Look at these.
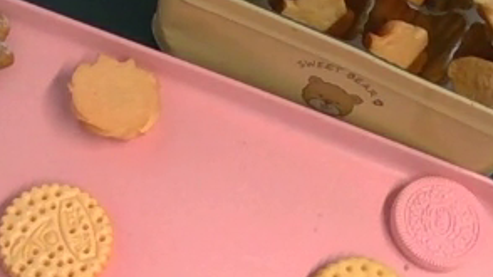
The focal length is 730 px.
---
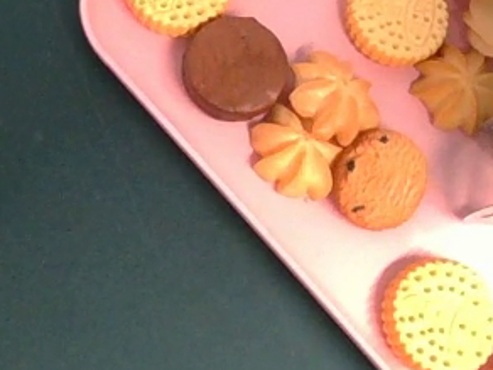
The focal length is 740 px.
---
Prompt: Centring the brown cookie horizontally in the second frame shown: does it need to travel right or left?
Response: left

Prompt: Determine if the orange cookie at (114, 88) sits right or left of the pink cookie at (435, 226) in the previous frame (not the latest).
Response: left

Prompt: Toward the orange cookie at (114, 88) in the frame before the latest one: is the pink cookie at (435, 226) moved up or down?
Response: up

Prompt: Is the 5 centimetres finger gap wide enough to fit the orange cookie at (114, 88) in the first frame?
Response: yes

